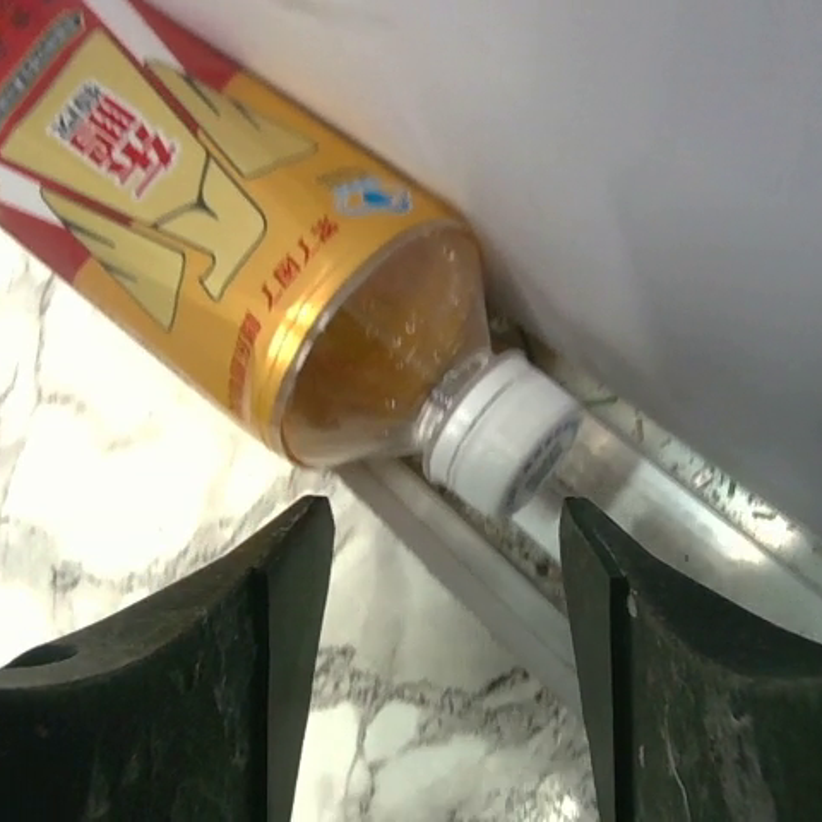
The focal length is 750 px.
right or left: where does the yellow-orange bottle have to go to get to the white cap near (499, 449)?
Right.

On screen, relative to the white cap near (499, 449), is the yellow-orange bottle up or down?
Up.

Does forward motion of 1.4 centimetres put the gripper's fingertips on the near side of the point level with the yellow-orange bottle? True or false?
True.

